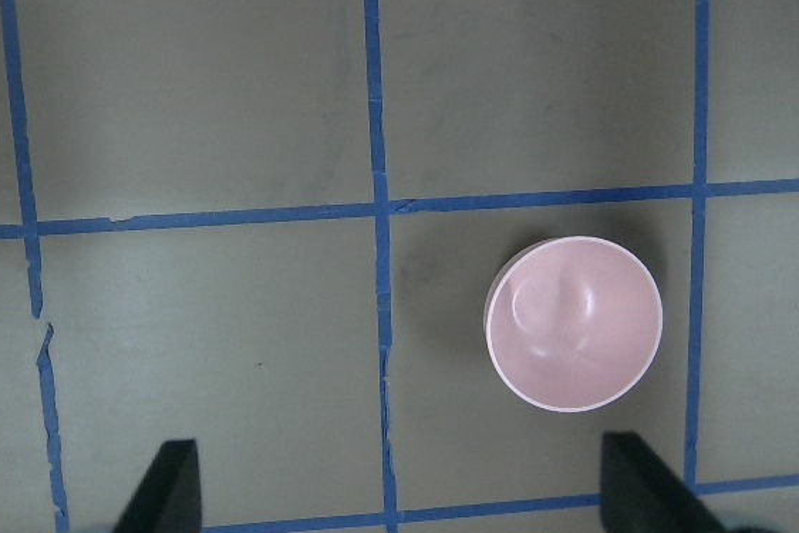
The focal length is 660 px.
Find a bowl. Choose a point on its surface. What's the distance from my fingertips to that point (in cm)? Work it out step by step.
Where the fingertips would meet: pixel (396, 451), depth ≈ 16.0 cm
Bowl: pixel (573, 304), depth ≈ 47.9 cm
Forward = object depth - fingertip depth = 47.9 - 16.0 = 31.9 cm
Right of the fingertips ≈ 15.3 cm
Down from the fingertips ≈ 0.8 cm
Straight-line distance = √(forward² + right² + down²) = √(31.9² + 15.3² + 0.8²) = 35.4 cm
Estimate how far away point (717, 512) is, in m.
0.521
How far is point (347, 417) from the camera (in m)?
0.487
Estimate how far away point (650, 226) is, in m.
0.484
